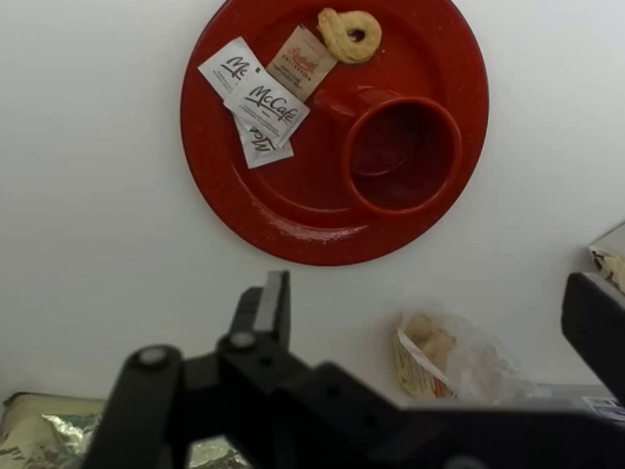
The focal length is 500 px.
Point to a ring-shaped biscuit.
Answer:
(352,37)

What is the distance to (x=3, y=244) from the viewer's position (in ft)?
1.462

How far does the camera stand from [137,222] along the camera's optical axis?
45.1cm

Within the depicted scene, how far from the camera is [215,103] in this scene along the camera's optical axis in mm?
404

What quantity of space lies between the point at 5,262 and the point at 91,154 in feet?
0.426

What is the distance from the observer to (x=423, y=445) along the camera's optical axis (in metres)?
0.076

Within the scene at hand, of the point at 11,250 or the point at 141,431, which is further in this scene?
the point at 11,250

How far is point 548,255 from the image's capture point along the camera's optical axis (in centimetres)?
51.4

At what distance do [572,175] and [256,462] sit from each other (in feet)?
1.541

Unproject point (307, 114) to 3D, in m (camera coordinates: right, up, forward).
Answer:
(-0.004, 0.102, 0.425)

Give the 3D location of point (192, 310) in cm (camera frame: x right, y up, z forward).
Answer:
(-11.7, -7.4, 49.1)

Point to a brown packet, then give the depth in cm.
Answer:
(300, 62), 40.7 cm

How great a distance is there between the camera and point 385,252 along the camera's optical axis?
480 millimetres

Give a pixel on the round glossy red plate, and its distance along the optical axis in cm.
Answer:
[215,178], 42.8 cm

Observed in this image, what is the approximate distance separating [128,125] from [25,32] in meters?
0.095

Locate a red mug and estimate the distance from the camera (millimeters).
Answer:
(400, 158), 449 millimeters

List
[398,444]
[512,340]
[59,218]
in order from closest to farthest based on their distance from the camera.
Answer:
1. [398,444]
2. [59,218]
3. [512,340]

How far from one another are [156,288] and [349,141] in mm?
240

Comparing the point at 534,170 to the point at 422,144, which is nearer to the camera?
the point at 422,144

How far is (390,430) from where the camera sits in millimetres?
82

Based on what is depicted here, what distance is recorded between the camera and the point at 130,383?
0.326 ft
